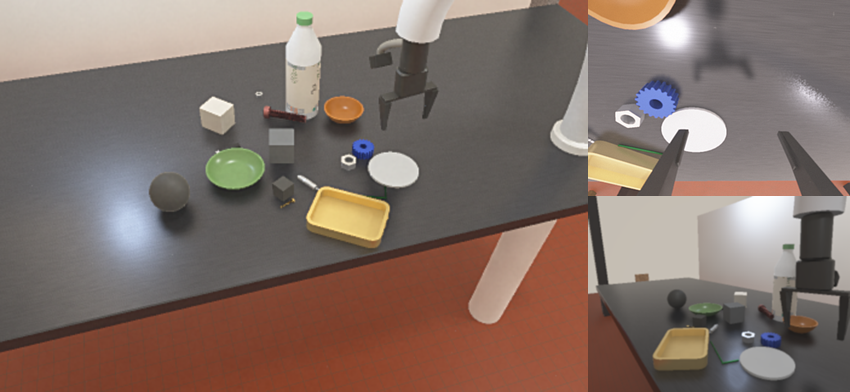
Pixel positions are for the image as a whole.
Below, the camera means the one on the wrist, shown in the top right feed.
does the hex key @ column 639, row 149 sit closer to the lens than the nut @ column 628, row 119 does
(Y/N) N
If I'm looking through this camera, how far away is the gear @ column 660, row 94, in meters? 0.125 meters
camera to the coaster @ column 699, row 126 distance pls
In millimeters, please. 170 millimeters
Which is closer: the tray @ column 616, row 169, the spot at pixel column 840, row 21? the spot at pixel column 840, row 21
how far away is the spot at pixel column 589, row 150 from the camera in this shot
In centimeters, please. 17.3 centimeters
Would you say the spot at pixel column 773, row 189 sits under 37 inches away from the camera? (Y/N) N
